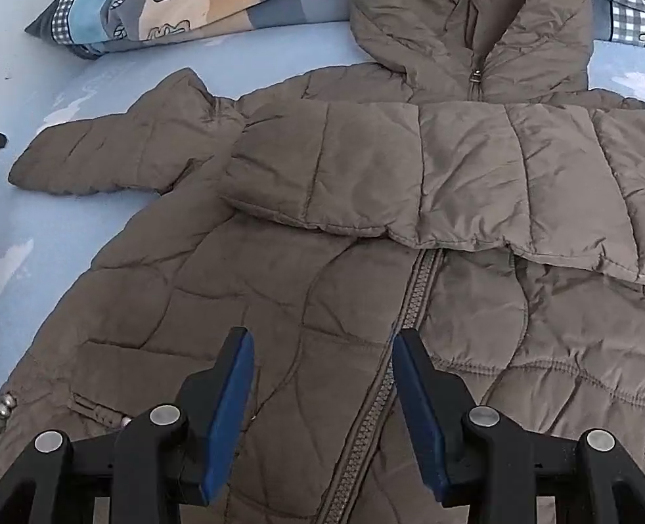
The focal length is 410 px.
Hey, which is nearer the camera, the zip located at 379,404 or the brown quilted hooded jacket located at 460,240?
Going with the zip.
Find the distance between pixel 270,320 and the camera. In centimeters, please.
It's roughly 22.3 cm from the lens.
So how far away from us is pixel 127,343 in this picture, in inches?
9.1 in or so.
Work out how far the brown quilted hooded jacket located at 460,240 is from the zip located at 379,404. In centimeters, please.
The distance is about 10.7 cm.
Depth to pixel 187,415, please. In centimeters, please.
The depth is 7.9 cm.
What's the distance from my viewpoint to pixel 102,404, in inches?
About 7.9 in from the camera.
